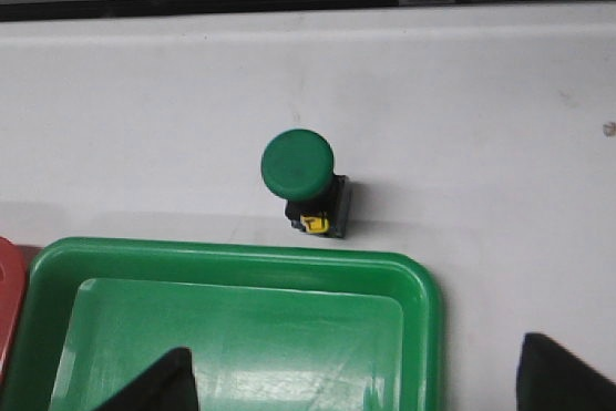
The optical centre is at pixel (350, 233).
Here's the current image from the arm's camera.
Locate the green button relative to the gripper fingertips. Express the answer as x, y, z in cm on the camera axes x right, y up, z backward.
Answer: (-2.9, 6.9, -16.1)
